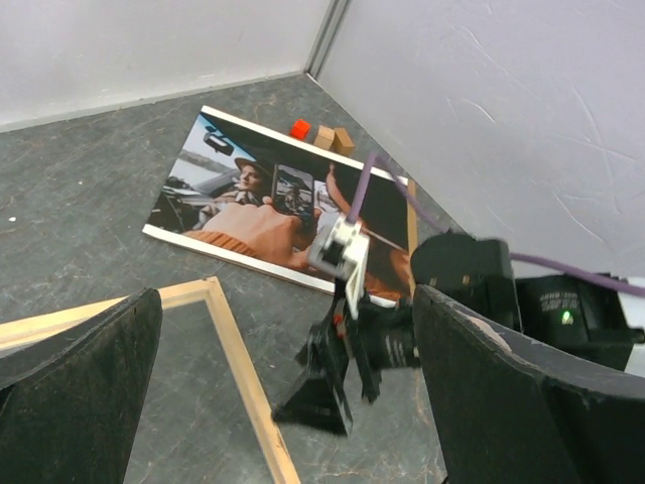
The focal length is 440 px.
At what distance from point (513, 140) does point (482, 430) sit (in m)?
0.724

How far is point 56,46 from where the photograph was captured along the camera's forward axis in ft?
1.866

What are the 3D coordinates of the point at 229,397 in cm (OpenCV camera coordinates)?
(-10.6, 17.5, 48.3)

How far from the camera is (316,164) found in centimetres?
76.6

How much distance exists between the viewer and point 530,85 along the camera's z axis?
2.259ft

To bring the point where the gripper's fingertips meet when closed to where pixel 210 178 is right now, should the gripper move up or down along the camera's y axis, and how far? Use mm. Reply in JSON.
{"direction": "up", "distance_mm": 115}

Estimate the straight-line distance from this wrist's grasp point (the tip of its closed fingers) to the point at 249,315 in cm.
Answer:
41.9

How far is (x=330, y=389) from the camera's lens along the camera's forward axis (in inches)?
13.98

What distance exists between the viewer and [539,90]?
0.683m

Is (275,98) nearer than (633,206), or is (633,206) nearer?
(633,206)

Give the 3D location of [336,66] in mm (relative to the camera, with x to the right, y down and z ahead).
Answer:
(27, -377, 936)

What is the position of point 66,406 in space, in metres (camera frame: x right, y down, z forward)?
(-0.051, 0.033, 0.082)

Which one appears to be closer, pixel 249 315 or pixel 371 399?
pixel 371 399

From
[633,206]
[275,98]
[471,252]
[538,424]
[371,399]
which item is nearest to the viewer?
[538,424]

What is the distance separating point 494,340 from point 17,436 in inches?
3.69

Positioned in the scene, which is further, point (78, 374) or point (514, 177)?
point (514, 177)

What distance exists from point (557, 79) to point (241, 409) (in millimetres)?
634

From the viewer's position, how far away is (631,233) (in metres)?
0.667

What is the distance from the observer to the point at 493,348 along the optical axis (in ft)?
0.308

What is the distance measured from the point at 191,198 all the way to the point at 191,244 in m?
0.081

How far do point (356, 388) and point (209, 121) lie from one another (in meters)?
0.489

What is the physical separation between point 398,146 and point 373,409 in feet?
1.775

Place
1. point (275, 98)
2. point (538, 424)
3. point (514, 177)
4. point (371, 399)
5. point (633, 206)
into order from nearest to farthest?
1. point (538, 424)
2. point (371, 399)
3. point (633, 206)
4. point (514, 177)
5. point (275, 98)

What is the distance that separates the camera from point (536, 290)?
348mm

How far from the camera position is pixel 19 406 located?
0.223 feet

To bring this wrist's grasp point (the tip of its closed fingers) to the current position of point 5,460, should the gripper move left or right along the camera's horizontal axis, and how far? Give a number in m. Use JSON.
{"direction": "left", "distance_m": 0.037}

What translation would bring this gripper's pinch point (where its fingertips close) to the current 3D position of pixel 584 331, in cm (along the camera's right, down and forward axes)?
(19.7, 4.4, 17.0)
